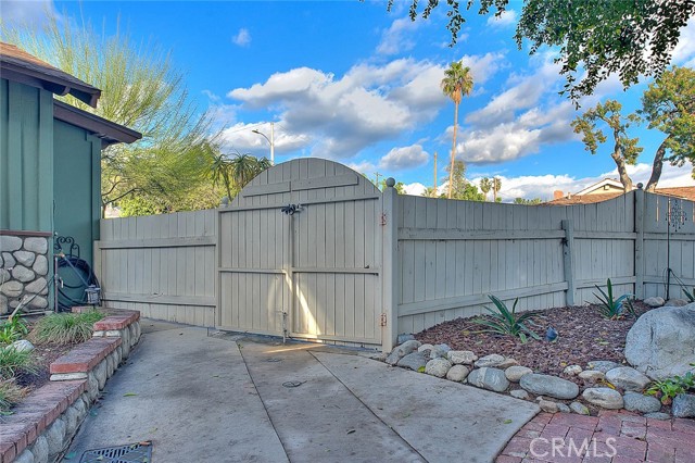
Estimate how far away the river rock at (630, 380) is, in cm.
298.2
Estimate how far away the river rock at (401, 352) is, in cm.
396.4
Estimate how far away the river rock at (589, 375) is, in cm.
308.6
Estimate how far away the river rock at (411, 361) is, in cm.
376.8
